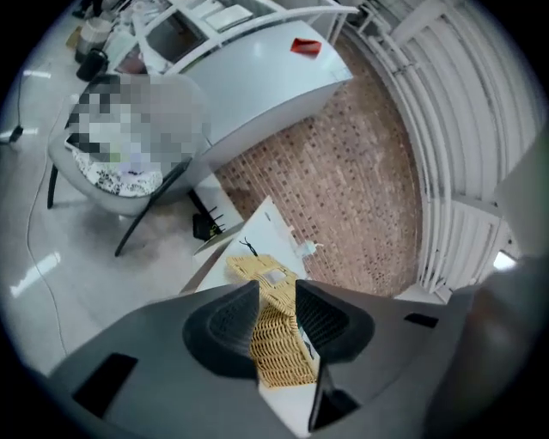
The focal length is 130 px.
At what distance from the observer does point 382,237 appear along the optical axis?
4.554 feet

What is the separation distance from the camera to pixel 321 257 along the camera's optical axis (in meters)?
1.489

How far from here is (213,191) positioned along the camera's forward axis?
3.965ft

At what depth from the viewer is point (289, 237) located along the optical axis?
99.0 centimetres

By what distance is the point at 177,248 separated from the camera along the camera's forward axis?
0.843 m

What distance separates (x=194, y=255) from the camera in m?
0.925

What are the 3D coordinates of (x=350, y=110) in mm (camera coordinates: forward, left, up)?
(932, -739, 1070)

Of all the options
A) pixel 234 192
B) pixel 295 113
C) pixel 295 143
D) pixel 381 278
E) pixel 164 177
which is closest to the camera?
pixel 164 177

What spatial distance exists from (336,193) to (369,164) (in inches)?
19.39

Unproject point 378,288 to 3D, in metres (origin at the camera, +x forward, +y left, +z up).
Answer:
(1.726, -1.785, -1.193)

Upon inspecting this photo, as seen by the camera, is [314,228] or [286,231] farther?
[314,228]

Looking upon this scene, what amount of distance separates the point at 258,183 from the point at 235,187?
0.226 meters

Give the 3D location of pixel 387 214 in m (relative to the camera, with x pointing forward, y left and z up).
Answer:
(1.283, -1.366, 0.059)

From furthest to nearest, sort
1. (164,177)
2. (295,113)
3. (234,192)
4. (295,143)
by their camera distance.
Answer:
(234,192), (295,143), (295,113), (164,177)

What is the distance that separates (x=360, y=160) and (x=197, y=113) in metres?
1.393

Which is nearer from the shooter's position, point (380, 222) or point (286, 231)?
point (286, 231)

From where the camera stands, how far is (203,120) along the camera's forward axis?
1.589 feet

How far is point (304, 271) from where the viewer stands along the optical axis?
92.2cm

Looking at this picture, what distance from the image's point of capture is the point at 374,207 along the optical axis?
1.259 m

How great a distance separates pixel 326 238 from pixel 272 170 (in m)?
0.929

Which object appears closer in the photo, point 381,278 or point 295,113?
point 295,113

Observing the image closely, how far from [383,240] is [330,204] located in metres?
0.974

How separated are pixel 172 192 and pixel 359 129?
5.819 feet
